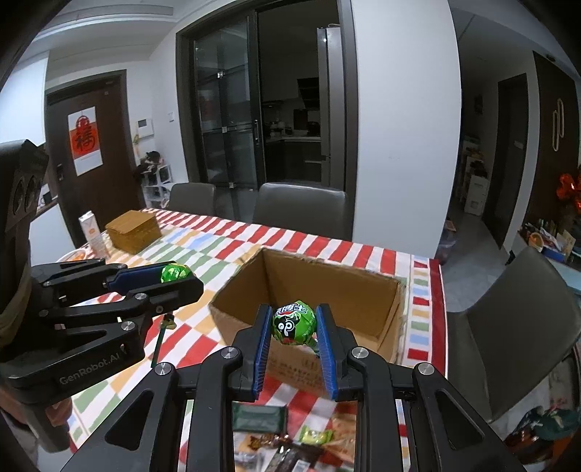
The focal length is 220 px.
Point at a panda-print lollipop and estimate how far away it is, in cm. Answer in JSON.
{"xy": [293, 322], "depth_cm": 10.8}
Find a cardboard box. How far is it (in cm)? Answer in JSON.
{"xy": [326, 291], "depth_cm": 35.1}
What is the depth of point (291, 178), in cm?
354.6
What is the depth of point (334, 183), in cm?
153.6
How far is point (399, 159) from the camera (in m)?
1.09
